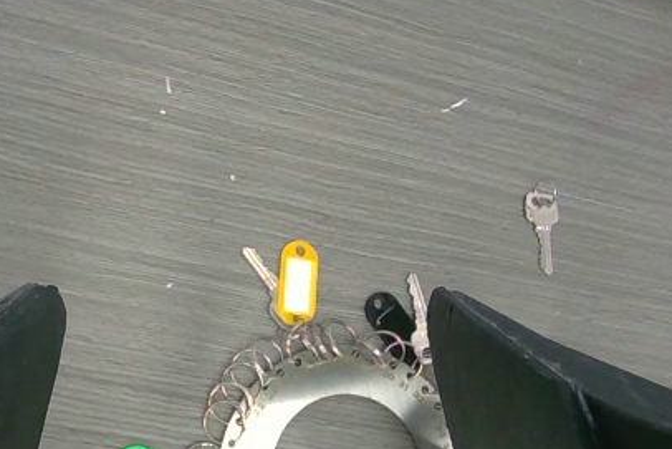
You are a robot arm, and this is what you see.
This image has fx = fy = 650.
Q1. Suppose something hits the yellow key tag at x=297, y=285 on the side next to the silver key at x=540, y=206. Does the yellow key tag at x=297, y=285 move left or right in the image?
A1. left

Q2. If a text caption were centered exactly between the yellow key tag at x=297, y=285 and the silver key at x=540, y=206, on which side of the caption would the silver key at x=540, y=206 be: left or right?
A2. right

